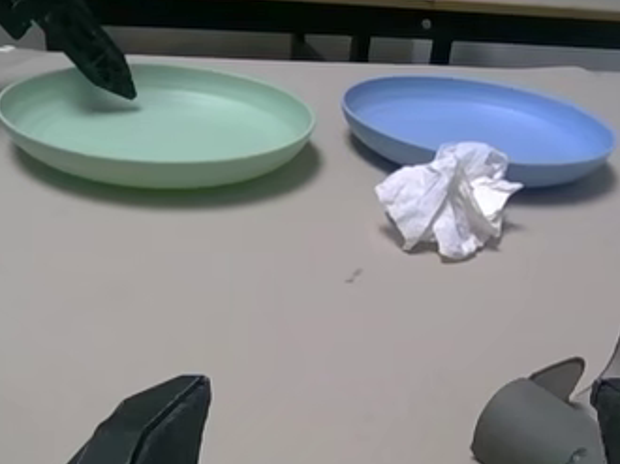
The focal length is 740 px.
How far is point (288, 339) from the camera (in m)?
0.294
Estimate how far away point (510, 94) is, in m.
0.584
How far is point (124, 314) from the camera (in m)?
0.296
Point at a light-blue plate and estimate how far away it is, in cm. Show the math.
Position in the image: (403, 115)
Edges: (342, 105), (609, 152)
Size in the image = √((609 - 342)² + (152 - 105)²) = 271 px
Real size ≈ 18.4 cm
Distance from the camera = focal length · real size / size in the image = 740 · 18.4 / 271 = 50.2 cm
